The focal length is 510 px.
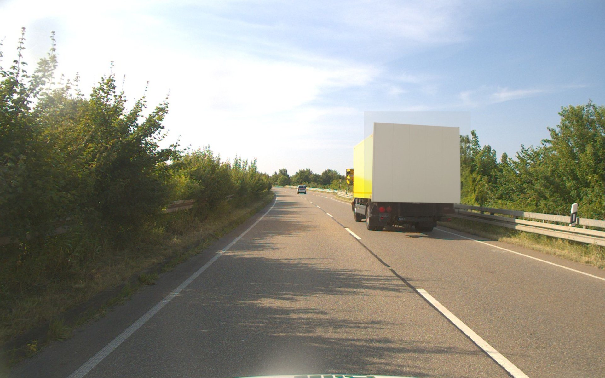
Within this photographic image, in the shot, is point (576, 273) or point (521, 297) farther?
point (576, 273)

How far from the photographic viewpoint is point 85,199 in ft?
22.2

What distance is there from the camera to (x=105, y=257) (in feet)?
28.8

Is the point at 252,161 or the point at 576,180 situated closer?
the point at 576,180

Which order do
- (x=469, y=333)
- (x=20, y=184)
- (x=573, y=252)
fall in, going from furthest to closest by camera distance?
(x=573, y=252) > (x=469, y=333) > (x=20, y=184)

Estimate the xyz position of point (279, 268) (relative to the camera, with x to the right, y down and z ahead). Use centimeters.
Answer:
(-53, 150, 963)

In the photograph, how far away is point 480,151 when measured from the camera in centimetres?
3521

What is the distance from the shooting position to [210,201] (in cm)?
2012

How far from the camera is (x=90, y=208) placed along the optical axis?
326 inches

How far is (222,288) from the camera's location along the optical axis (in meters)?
7.84

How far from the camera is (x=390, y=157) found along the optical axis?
1532 cm

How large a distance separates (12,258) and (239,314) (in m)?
2.86

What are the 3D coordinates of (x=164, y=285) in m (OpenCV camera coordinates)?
(-2.22, 1.48, 7.91)

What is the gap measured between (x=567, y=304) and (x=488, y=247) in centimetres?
708

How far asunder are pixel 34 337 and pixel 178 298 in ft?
8.22

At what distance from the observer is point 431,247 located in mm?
13574

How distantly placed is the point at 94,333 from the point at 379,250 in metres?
8.40

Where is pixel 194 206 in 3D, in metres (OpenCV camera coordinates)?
(-3.56, 0.62, 16.10)

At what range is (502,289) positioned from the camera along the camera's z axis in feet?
26.3

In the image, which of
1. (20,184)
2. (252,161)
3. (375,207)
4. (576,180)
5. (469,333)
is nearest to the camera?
(20,184)

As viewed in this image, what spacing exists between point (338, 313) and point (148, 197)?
15.8 feet

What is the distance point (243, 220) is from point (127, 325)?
52.4 ft

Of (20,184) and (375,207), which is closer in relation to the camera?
(20,184)
